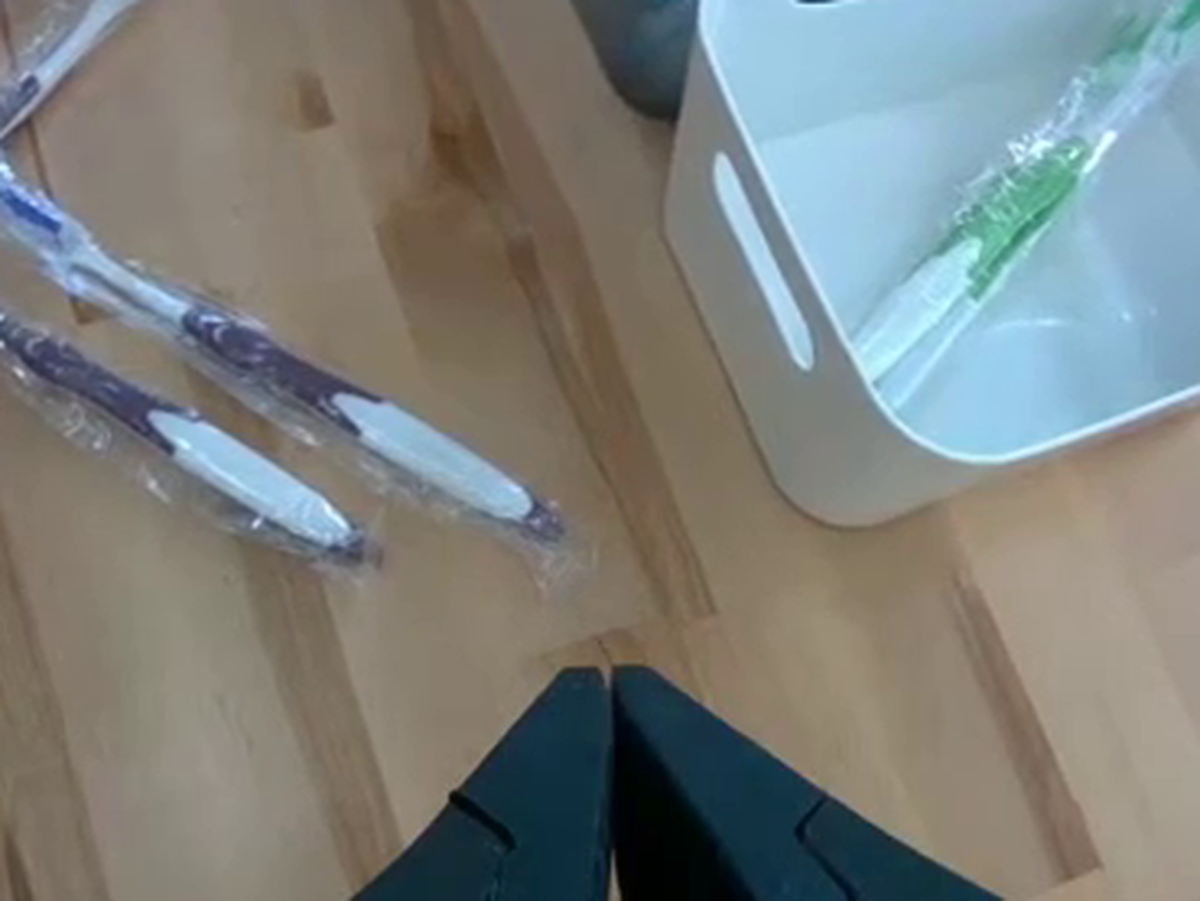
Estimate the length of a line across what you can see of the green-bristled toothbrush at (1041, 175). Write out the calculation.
Actual span: about 2.3 cm
Opposite edges: (1012, 151), (1072, 201)
Span in the image = sqrt((1072 - 1012)^2 + (201 - 151)^2) = 78 px
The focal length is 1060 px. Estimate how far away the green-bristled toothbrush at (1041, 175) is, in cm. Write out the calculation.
Distance = focal length * actual span / span in the image = 1060 * 2.3 / 78 = 31.3 cm
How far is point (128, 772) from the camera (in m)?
0.266
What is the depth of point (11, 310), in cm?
29.1
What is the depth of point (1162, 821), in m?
0.288
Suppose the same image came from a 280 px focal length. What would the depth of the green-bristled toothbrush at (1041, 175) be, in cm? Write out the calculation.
Distance = focal length * actual span / span in the image = 280 * 2.3 / 78 = 8.3 cm
